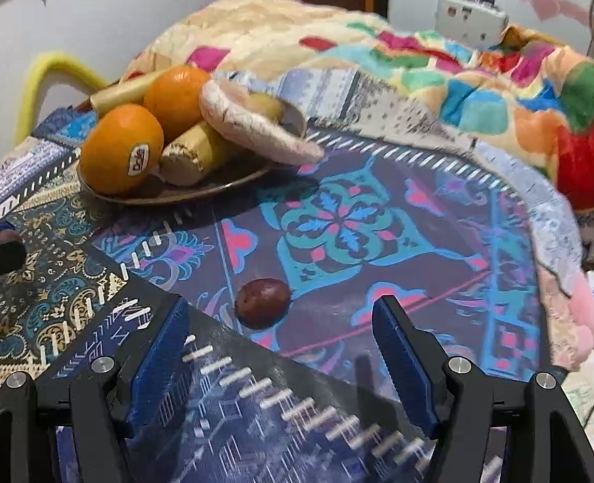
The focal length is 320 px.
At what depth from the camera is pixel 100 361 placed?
0.233 ft

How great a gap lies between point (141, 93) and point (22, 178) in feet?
0.552

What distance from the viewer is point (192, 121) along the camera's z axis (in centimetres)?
22.3

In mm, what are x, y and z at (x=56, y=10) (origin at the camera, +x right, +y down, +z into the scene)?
(-958, -915, 754)

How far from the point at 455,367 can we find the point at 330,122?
25.2 cm

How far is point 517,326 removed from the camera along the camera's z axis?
138 millimetres

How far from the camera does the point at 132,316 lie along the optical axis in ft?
0.478

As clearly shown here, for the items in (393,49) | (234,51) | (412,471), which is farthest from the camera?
(393,49)

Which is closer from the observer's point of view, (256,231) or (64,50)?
(256,231)

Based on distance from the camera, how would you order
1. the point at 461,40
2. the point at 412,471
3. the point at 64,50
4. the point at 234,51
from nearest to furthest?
1. the point at 412,471
2. the point at 234,51
3. the point at 64,50
4. the point at 461,40

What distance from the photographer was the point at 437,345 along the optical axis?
8.4cm

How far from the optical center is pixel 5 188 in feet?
0.759

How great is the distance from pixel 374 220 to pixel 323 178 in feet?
0.173

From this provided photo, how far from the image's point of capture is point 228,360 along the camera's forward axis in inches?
5.28

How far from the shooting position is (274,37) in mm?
578

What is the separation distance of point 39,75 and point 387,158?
1336mm

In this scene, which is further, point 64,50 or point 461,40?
point 461,40

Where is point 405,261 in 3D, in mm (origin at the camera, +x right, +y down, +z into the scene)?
(61, 12, 174)

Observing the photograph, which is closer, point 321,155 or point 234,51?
point 321,155

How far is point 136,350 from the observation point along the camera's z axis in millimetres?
79

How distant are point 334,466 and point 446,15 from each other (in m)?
1.756

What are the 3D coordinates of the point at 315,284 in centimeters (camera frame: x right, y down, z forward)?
(1.0, 2.2, 16.5)

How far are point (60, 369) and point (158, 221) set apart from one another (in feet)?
0.374
